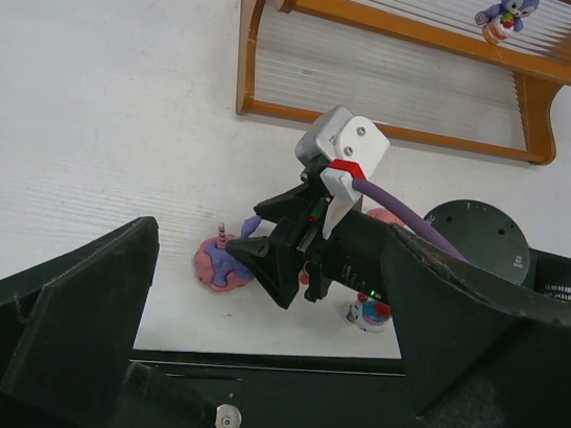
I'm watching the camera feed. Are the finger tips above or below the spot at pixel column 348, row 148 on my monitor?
below

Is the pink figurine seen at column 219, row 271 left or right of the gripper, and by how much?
5.7 cm to the left

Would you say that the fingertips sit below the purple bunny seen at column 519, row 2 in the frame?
yes

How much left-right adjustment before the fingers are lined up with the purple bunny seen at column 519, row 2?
24.0 cm to the right

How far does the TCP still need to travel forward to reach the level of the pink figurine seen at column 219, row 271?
10.3 cm

